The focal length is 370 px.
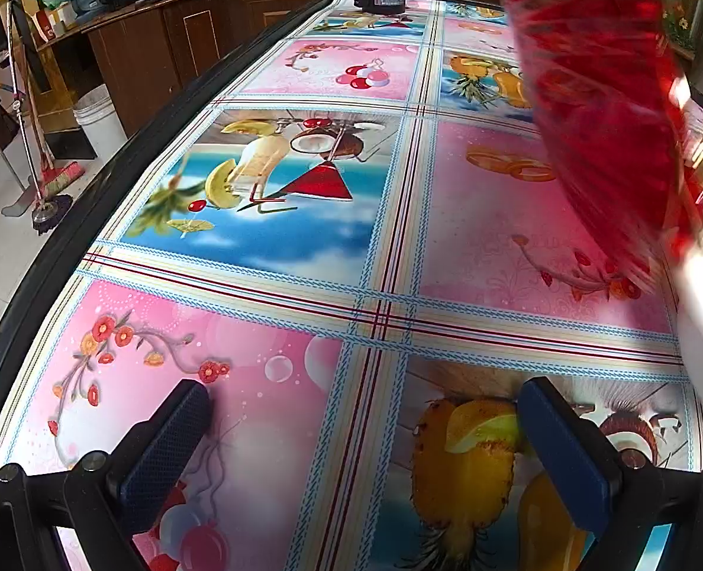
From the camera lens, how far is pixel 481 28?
345mm

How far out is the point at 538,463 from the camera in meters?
0.097

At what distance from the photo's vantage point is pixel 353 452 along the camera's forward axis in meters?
0.104

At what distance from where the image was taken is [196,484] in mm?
97

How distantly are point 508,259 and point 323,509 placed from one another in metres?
0.119

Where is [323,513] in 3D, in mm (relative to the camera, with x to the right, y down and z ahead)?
(-9, 68, 93)

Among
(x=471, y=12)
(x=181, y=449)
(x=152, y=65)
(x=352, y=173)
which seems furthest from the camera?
(x=152, y=65)

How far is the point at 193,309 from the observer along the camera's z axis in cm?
13.4

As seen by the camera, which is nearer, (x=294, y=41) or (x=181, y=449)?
(x=181, y=449)

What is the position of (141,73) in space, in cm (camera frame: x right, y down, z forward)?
(-83.5, -82.2, 107.6)

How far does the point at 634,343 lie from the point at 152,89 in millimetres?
1591

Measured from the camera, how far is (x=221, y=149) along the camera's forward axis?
0.195m

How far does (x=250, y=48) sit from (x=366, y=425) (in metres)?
0.359

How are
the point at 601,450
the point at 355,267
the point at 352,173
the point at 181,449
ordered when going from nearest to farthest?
the point at 601,450 < the point at 181,449 < the point at 355,267 < the point at 352,173

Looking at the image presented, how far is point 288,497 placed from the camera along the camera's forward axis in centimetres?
9.6

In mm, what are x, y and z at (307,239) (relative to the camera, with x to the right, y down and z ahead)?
(-19, -19, 152)

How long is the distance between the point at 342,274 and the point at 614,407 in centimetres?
11.8

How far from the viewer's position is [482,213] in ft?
0.520

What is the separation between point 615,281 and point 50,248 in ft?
0.965

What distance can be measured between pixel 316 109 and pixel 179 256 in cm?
13.1

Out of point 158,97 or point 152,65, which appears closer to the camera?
point 152,65

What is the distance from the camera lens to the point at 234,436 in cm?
10.7

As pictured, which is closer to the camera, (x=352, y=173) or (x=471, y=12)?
(x=352, y=173)
